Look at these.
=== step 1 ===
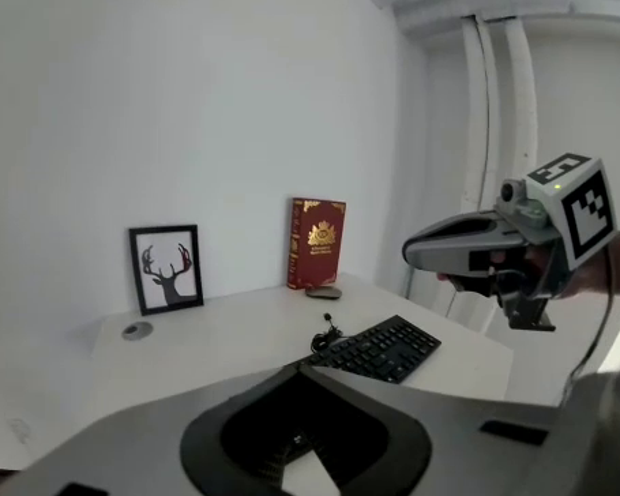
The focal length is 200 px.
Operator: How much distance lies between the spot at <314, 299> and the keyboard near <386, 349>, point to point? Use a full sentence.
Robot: distance from the spot at <314, 299> to the keyboard near <386, 349> is roughly 261 mm
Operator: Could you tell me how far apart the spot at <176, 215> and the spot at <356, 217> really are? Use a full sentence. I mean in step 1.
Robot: Going straight from the spot at <176, 215> to the spot at <356, 217> covers 601 mm.
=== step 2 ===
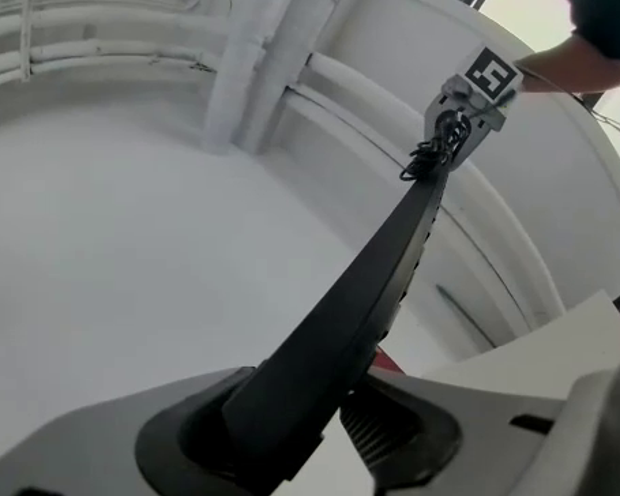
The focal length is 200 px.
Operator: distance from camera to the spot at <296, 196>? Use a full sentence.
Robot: As far as I can tell, the spot at <296, 196> is 919 mm from the camera.
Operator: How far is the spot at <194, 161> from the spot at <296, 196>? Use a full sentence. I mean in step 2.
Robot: A straight line from the spot at <194, 161> to the spot at <296, 196> would be 460 mm long.
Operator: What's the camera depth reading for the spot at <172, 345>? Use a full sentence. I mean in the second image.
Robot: The distance between the lens and the spot at <172, 345> is 337 mm.
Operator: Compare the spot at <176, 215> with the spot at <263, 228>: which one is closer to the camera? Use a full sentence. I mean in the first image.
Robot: Comparing the spot at <176, 215> and the spot at <263, 228>, the smaller distance from the camera belongs to the spot at <176, 215>.
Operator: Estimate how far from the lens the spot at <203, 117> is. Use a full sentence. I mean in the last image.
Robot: Along the camera's viewing axis, the spot at <203, 117> is 1006 mm out.
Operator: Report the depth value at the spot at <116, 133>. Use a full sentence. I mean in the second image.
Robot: The camera sees the spot at <116, 133> at a depth of 614 mm.
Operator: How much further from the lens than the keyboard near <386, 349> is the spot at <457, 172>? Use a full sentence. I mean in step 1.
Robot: Taking the keyboard near <386, 349> as the reference, the spot at <457, 172> is farther away by 520 mm.
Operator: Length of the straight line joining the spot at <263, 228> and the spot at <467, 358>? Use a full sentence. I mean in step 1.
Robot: A straight line from the spot at <263, 228> to the spot at <467, 358> would be 587 mm long.
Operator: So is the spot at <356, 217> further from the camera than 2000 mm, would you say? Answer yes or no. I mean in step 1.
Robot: no
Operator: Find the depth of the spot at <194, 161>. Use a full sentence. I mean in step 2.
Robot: In camera coordinates, the spot at <194, 161> has a depth of 728 mm.
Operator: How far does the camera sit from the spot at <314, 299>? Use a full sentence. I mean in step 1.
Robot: The estimated depth of the spot at <314, 299> from the camera is 567 mm.
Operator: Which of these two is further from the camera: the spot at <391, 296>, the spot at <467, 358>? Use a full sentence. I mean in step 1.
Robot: Between the spot at <391, 296> and the spot at <467, 358>, the object deeper in the scene is the spot at <391, 296>.
